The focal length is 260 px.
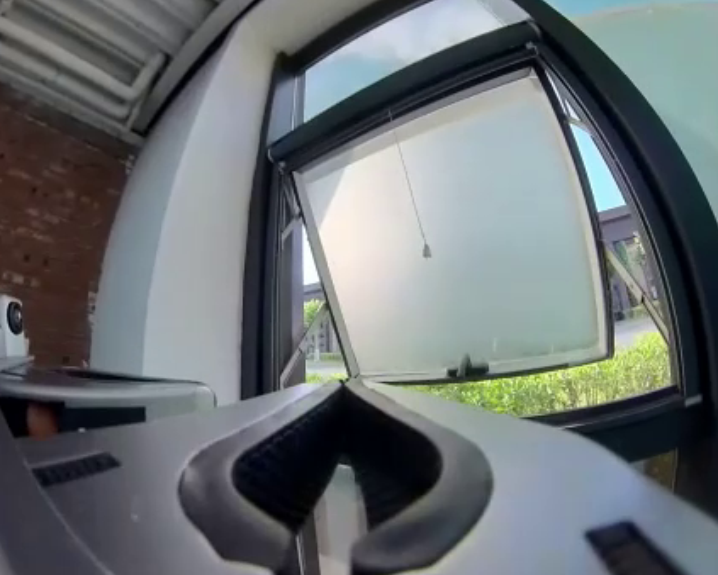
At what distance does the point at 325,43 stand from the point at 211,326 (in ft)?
4.25

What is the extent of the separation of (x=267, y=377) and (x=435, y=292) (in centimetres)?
50.5

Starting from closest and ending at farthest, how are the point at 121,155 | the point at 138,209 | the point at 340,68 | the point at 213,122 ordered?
the point at 213,122
the point at 138,209
the point at 340,68
the point at 121,155

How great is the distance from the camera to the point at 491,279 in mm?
657

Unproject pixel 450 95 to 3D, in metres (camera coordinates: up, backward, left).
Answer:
(0.492, -0.539, -0.247)

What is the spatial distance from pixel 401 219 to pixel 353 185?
0.19 meters

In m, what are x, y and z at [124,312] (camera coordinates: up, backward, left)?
(-0.087, -0.536, 0.617)

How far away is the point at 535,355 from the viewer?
2.135 feet

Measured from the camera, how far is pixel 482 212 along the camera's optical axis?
2.050ft

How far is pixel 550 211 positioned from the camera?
0.55m

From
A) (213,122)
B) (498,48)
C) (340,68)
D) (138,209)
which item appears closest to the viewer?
(498,48)

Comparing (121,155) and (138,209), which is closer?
(138,209)

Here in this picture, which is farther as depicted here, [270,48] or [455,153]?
[270,48]

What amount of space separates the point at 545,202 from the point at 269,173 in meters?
0.81

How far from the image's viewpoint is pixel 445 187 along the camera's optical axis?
0.65 metres

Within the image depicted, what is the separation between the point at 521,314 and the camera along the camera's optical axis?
2.112 ft

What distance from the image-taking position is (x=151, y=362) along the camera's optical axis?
1.377 ft

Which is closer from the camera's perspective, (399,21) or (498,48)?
(498,48)

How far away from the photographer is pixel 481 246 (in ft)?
2.13

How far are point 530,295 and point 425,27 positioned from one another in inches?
40.26

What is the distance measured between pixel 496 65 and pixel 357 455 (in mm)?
772

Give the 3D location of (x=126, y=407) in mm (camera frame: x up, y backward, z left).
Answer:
(-52, -77, 91)

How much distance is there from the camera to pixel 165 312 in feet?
1.51
